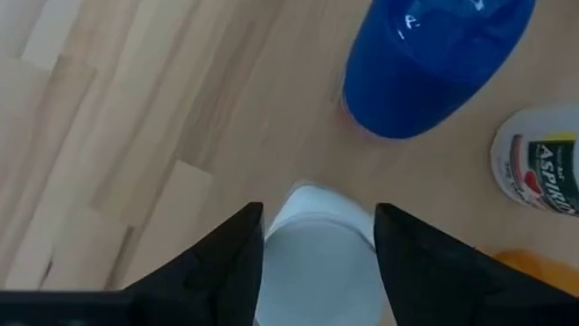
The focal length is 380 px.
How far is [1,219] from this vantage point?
23.7 cm

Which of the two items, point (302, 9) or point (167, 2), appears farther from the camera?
point (167, 2)

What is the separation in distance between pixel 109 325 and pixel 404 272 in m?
0.069

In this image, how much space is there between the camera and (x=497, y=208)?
0.189 meters

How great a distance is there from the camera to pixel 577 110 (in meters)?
0.142

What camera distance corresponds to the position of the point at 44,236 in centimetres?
23.7

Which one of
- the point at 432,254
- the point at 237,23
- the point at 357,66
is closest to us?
the point at 432,254

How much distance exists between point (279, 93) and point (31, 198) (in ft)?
0.574

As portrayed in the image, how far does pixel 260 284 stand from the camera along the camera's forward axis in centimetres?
9.8

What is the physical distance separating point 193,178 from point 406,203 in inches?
5.02

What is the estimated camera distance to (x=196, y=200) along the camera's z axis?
234mm

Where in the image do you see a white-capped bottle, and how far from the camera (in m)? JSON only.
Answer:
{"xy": [317, 284], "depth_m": 0.109}

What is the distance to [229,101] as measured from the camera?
23.2 centimetres

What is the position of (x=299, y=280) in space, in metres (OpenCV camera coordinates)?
(0.003, 0.034, 0.109)

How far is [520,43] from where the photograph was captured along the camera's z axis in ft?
0.612

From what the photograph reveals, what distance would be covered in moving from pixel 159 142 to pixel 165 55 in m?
0.054

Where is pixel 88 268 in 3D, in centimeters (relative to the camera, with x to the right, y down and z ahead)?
(-12.7, 6.7, 23.7)

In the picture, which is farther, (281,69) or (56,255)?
(56,255)
